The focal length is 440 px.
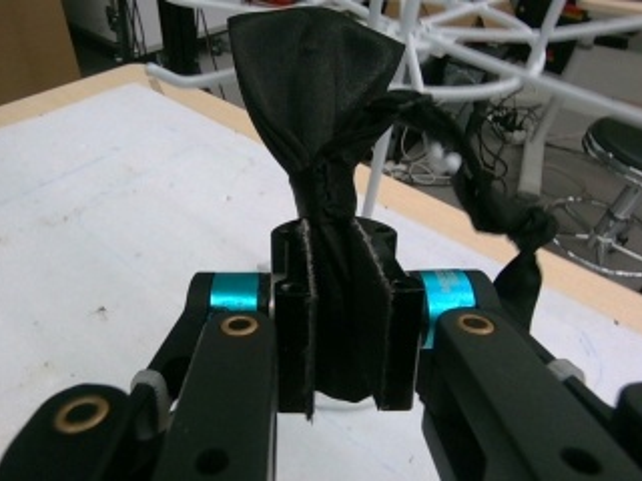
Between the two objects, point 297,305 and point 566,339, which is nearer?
point 297,305

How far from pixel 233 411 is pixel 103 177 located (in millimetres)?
426

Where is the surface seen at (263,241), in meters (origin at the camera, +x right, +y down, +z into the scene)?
(-0.049, 0.001, 0.369)

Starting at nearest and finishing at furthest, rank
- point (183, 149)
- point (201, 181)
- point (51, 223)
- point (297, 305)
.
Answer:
1. point (297, 305)
2. point (51, 223)
3. point (201, 181)
4. point (183, 149)

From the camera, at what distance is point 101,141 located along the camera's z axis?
460 millimetres

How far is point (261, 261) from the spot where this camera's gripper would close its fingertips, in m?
0.244

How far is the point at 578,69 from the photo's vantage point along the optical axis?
1501 mm

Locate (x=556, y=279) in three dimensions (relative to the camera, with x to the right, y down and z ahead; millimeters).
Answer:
(202, 34, 392)

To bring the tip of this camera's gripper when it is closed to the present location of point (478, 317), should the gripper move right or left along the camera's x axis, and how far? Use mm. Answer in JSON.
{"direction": "right", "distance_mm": 26}

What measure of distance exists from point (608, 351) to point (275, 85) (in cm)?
33.4

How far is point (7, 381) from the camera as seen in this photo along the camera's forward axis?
256mm

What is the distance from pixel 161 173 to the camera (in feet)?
1.402

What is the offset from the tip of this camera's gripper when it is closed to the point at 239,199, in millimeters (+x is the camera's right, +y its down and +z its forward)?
(-77, -45, 296)

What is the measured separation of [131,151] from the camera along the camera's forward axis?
45.2cm

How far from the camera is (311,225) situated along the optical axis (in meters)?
0.096

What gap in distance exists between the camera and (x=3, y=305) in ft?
0.968

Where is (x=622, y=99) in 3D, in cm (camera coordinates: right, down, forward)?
(97.9, -46.2, 150.0)

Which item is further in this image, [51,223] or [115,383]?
[51,223]

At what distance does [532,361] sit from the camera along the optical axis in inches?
2.44

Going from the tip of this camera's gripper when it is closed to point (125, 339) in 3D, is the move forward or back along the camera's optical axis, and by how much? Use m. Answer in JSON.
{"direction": "forward", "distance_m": 0.174}

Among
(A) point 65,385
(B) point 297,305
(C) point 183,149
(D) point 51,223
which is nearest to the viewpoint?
(B) point 297,305

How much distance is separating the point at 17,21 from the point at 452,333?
201.4 centimetres

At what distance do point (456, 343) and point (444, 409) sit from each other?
1.4 centimetres

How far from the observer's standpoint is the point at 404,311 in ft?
0.256

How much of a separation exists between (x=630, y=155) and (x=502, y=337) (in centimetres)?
113.0

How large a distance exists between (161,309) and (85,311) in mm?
54
